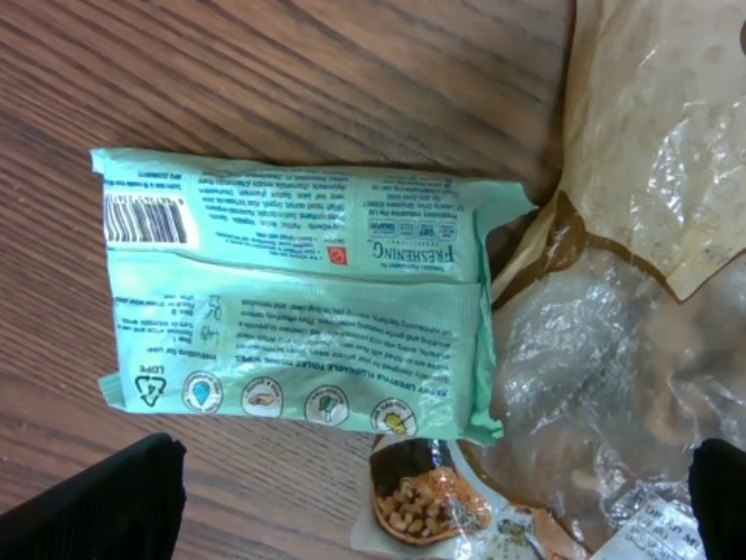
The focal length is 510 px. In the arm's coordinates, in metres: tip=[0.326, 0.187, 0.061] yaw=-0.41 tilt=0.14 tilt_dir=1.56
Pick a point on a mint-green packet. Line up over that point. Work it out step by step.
Mint-green packet: at (300, 279)
Going straight down, the gripper lands at: (457, 373)
Error right in the picture ≈ -0.042 m
Error up in the picture ≈ 0.022 m
Picture right, in the arm's axes = (cos(yaw), sin(yaw)) = (cos(-0.41), sin(-0.41)) = (0.917, -0.399)
Picture up, in the arm's axes = (-sin(yaw), cos(yaw)) = (0.399, 0.917)
Move = error right × picture right + error up × picture up = -0.042 × (0.917, -0.399) + 0.022 × (0.399, 0.917) = (-0.030, 0.037) m
Target = tip + move = (0.326, 0.187) + (-0.030, 0.037) = (0.296, 0.224) m
Length of the move = √((-0.030)² + 0.037²) = 0.048 m
Already lined up (within 0.02 m)? 0.048 ≥ 0.02, so no
